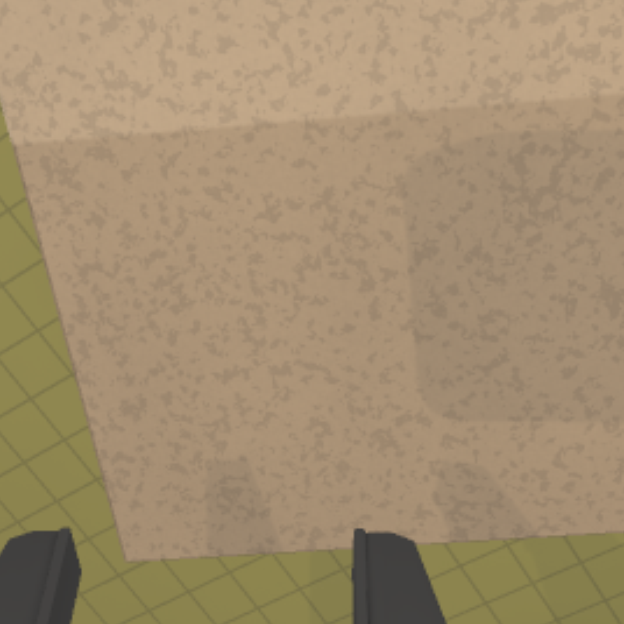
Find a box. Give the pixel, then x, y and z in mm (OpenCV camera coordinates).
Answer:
(348, 168), at (5, -18, 129)

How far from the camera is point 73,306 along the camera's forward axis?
5.53 inches

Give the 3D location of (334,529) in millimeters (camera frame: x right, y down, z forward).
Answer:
(3, 33, 151)

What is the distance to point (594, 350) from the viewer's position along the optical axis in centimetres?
13.5

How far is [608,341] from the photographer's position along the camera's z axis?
13.4 cm

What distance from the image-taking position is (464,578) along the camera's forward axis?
23.6 cm

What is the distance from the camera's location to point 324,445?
0.477ft

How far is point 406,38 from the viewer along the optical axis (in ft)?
0.40

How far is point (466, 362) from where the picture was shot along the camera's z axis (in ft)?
0.45

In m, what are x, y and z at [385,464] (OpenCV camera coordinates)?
(0.011, 0.022, 0.146)

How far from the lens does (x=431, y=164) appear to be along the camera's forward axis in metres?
0.13
